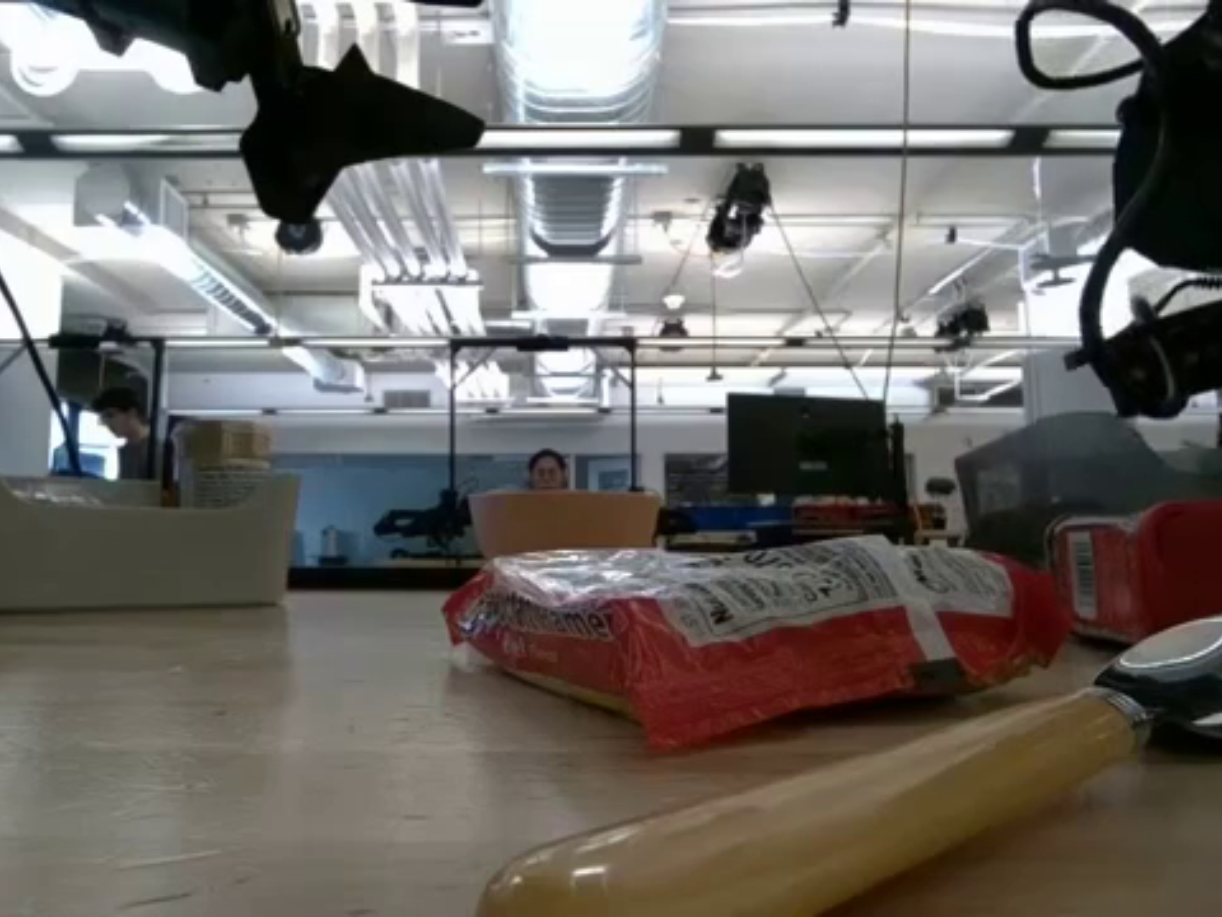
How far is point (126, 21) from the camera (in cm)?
29.8
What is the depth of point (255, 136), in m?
0.344
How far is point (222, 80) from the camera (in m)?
0.312
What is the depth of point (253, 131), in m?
0.345
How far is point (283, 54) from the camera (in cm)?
31.8
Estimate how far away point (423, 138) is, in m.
0.318
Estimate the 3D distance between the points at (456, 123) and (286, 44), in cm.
7.0
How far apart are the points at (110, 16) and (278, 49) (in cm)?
5.8
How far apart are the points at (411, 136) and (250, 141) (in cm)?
7.5
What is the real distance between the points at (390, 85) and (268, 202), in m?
0.076
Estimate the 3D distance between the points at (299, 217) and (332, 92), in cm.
5.6
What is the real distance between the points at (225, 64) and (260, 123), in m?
0.025
